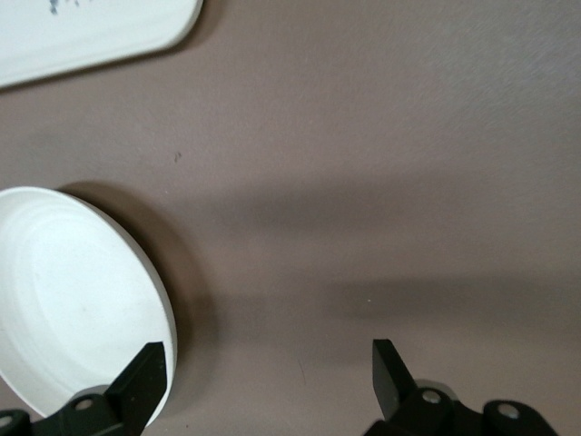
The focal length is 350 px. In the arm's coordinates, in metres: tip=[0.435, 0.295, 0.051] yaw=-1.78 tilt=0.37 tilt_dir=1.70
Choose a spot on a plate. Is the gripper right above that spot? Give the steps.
Plate: pixel (83, 295)
Spot straight below the gripper: (304, 297)
Offset right in the image ≈ -0.179 m
Offset up in the image ≈ -0.024 m
Image right, in the arm's axes = (cos(yaw), sin(yaw)) = (cos(-1.78), sin(-1.78)) = (-0.208, -0.978)
Image up, in the arm's axes = (-sin(yaw), cos(yaw)) = (0.978, -0.208)
Move = offset right * image right + offset up * image up = -0.179 * (-0.208, -0.978) + (-0.024) * (0.978, -0.208) = (0.014, 0.180) m
New position = tip + move = (0.435, 0.295) + (0.014, 0.180) = (0.449, 0.475) m
Length of the move = sqrt(0.014^2 + 0.180^2) = 0.181 m
Lined up (within 0.02 m)? 0.181 >= 0.02, so no
